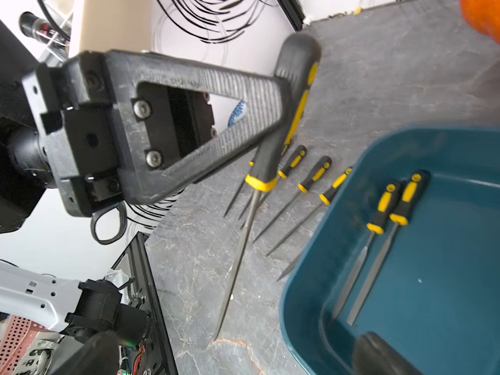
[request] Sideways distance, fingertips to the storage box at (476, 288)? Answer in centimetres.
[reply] right 20.3
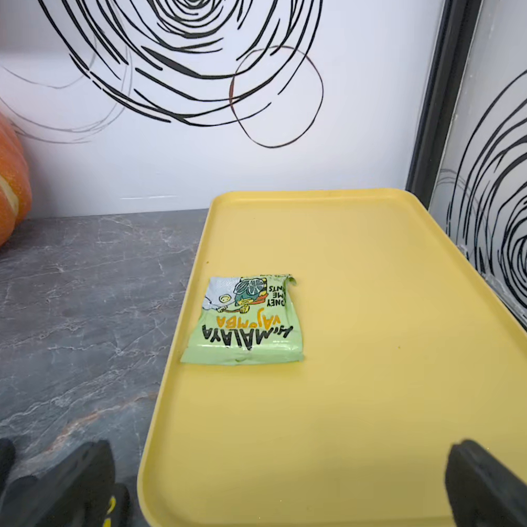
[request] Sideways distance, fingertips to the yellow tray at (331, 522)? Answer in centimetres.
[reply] right 2.5
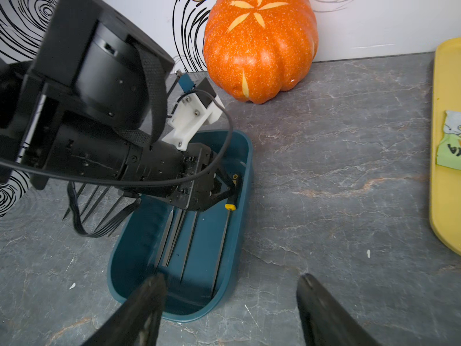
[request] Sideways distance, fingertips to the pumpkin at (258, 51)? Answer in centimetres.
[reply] right 4.5
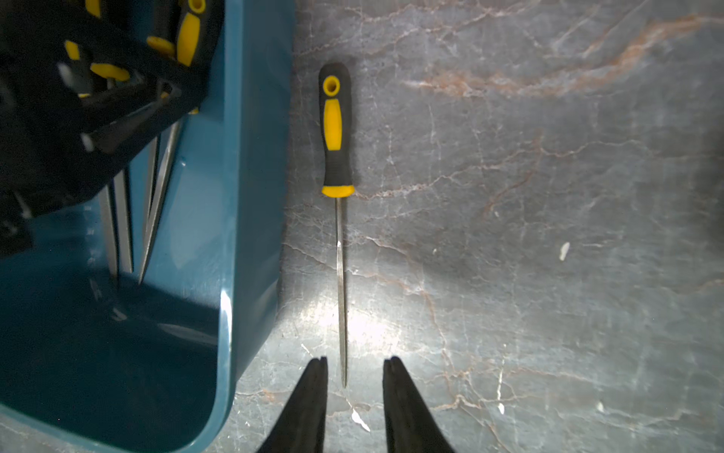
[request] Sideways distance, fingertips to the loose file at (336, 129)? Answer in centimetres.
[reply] left 1.1
